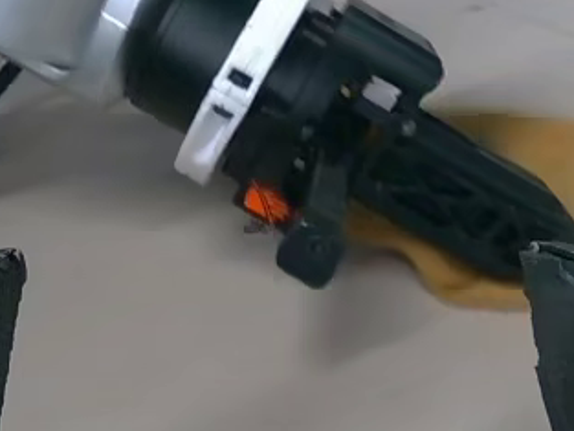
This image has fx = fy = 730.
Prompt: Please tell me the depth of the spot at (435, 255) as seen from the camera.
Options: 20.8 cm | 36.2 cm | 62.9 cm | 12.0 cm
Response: 20.8 cm

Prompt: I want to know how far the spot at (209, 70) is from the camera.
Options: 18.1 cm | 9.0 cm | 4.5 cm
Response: 18.1 cm

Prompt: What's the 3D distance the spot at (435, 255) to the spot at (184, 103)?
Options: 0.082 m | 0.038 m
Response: 0.082 m

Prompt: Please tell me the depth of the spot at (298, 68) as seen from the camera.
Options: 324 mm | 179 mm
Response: 179 mm

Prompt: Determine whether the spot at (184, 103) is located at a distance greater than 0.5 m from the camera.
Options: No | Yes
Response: No

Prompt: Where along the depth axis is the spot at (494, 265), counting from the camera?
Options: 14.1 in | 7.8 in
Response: 7.8 in

